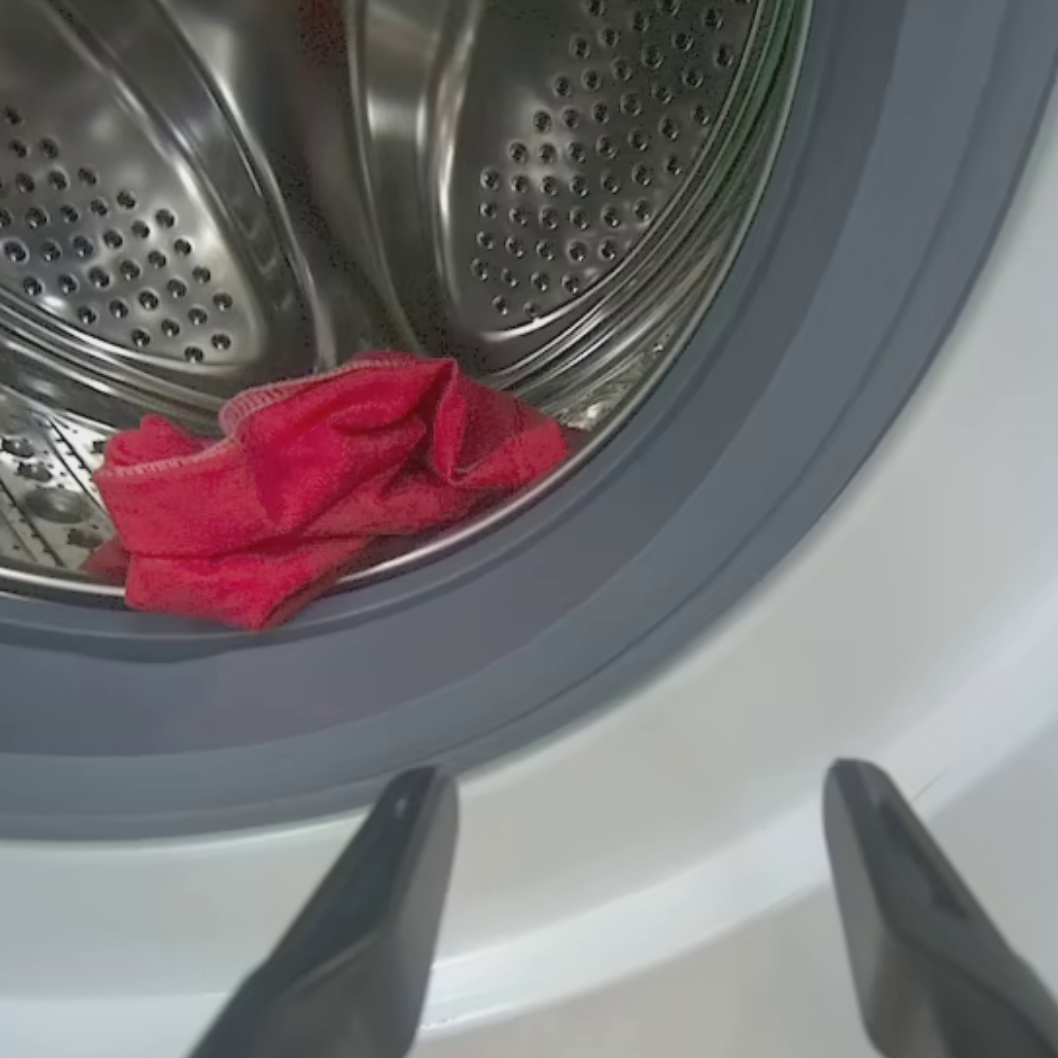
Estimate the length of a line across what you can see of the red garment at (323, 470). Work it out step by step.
Actual span ≈ 5.1 cm
Endpoints: (297, 379), (351, 566)
Span in pixels = √((351 - 297)² + (566 - 379)²) = 195 px
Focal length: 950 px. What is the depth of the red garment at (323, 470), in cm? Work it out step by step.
Distance from the camera = focal length × actual span / span in pixels = 950 × 5.1 / 195 = 24.8 cm
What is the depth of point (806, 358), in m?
0.167
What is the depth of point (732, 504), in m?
0.184
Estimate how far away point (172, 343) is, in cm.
47.3
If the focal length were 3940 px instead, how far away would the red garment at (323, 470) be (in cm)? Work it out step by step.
Distance from the camera = focal length × actual span / span in pixels = 3940 × 5.1 / 195 = 103.0 cm
